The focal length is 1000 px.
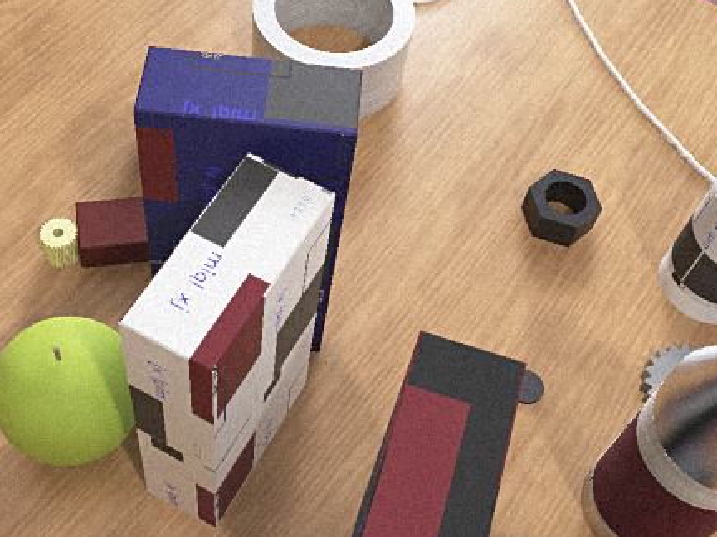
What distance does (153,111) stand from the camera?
0.392 meters

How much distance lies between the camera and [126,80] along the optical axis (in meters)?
0.641

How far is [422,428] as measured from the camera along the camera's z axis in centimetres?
33.2

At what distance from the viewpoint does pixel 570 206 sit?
2.043 feet

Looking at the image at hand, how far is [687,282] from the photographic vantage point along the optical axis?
574 mm

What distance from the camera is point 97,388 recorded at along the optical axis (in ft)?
1.490

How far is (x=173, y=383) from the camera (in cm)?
37.0

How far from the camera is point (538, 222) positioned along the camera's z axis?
59.7 centimetres

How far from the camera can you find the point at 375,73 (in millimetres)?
615
